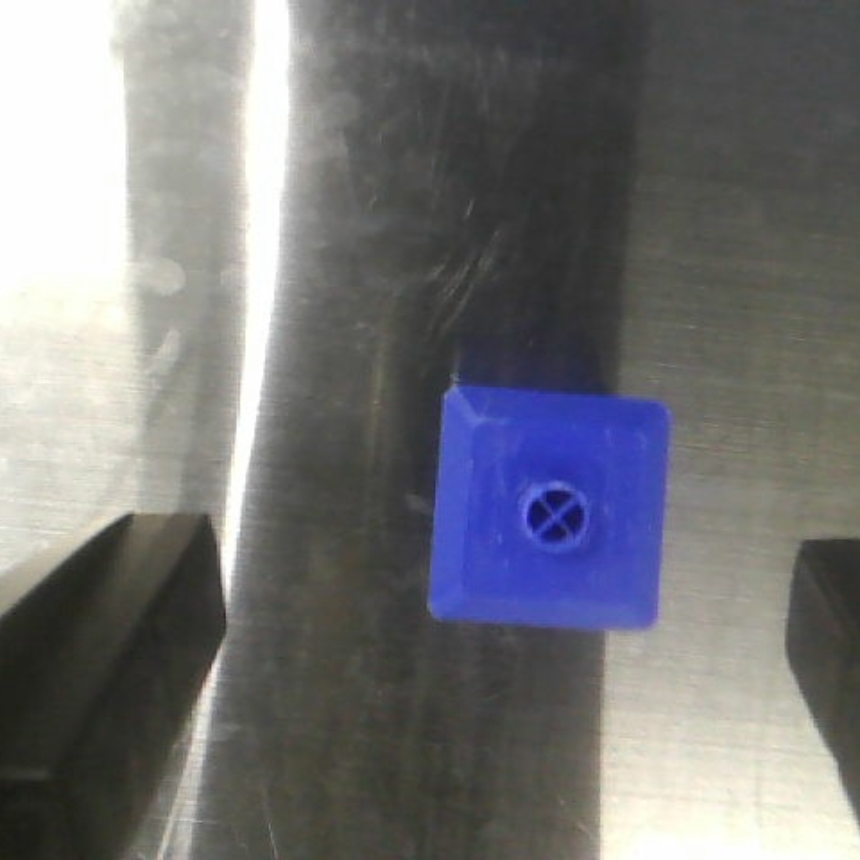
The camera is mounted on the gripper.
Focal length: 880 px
object width the similar blue block at (552,479): 2 inches
lens-to-similar blue block at (552,479) distance: 7 inches
